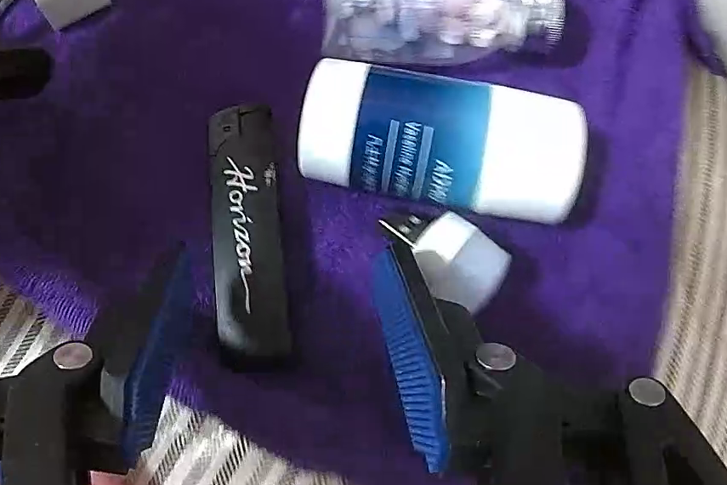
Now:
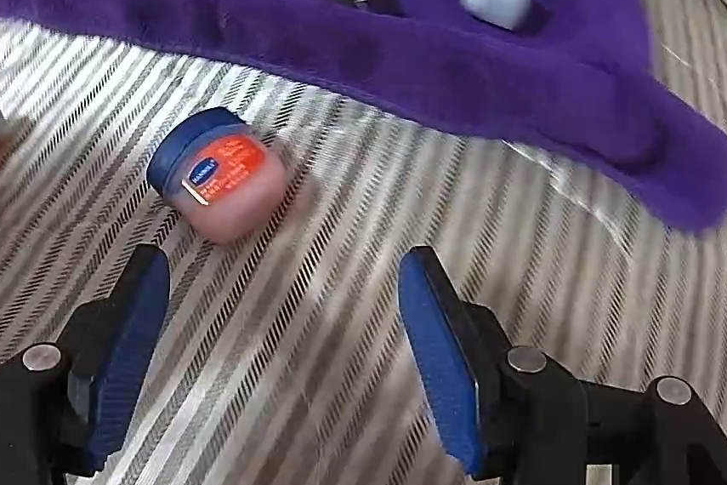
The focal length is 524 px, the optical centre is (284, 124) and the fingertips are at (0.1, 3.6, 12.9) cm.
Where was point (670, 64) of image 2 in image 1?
[687, 336]
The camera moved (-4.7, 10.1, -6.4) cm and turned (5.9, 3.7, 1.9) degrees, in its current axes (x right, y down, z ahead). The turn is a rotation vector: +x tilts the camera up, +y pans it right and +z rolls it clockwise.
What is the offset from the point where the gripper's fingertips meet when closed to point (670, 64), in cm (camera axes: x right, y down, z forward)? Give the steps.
In image 1: (687, 336)
Lens distortion: too large to triangulate
Estimated depth ≈ 18.1 cm
Right of the camera ≈ 16.7 cm
Down from the camera ≈ -2.6 cm
Offset = (right, down, depth) − fingertips = (16.7, -2.6, 18.1) − (0.1, 3.6, 12.9) = (16.6, -6.2, 5.2) cm
Between the fingers? no
